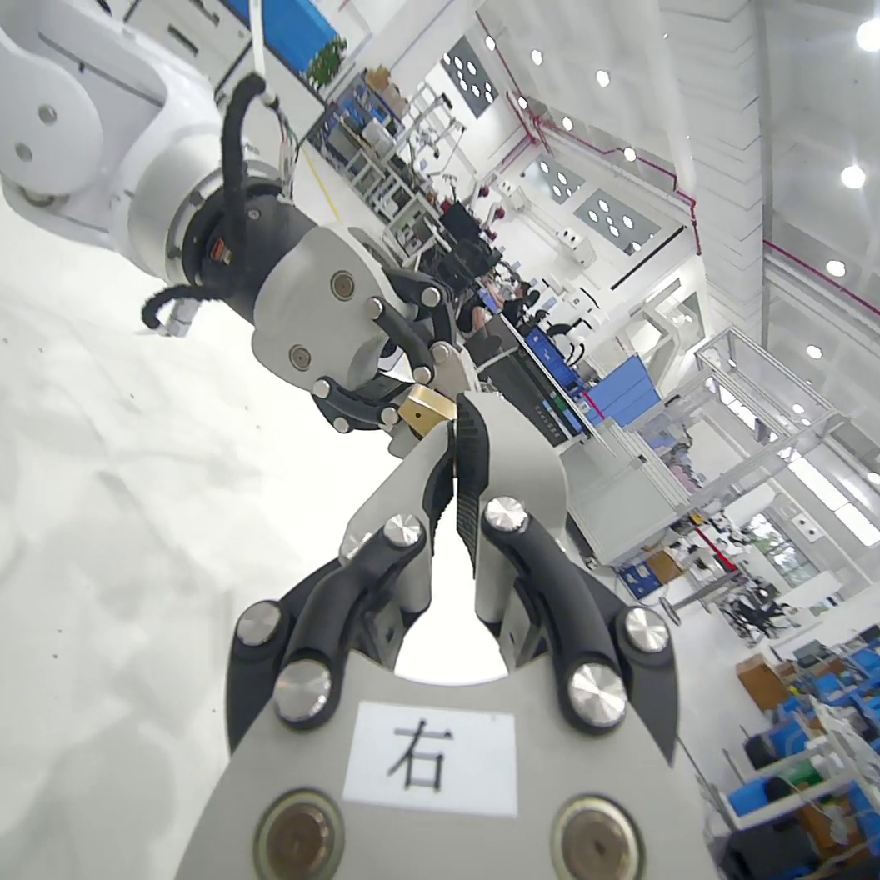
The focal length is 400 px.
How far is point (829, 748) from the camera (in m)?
2.21
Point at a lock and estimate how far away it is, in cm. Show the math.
Pixel: (422, 411)
Edges: (407, 423), (442, 395)
Apparent size = √((442 - 407)² + (423 - 395)²) = 45 px
Real size ≈ 1.9 cm
Distance = focal length · real size / apparent size = 400 · 1.9 / 45 = 16.9 cm
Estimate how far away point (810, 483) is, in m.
5.55
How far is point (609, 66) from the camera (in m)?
4.51
